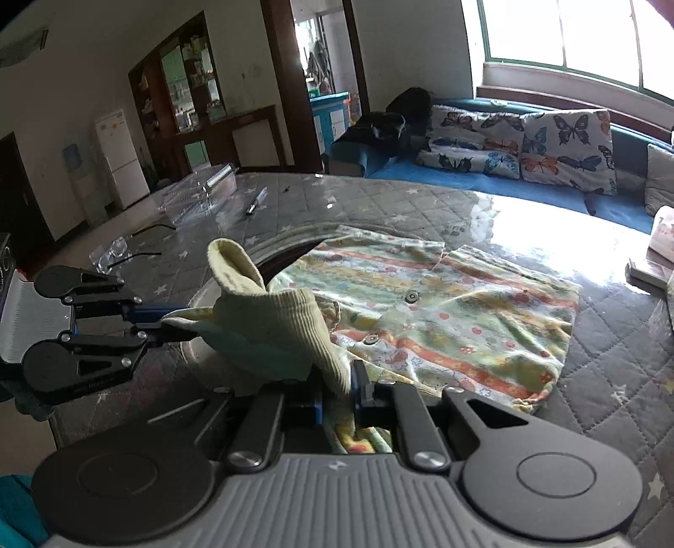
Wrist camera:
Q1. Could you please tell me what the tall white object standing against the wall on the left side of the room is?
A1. A refrigerator

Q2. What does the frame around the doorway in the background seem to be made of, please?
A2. Dark brown wood

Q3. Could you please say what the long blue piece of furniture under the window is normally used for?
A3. It is normally used for sitting or relaxing on.

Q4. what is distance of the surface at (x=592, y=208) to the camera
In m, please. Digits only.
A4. 1.09

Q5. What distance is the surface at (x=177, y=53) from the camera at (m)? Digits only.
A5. 2.77

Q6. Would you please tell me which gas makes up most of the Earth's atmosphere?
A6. Nitrogen

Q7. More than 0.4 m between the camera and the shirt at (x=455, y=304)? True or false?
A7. false

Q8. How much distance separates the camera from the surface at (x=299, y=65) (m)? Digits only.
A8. 2.24

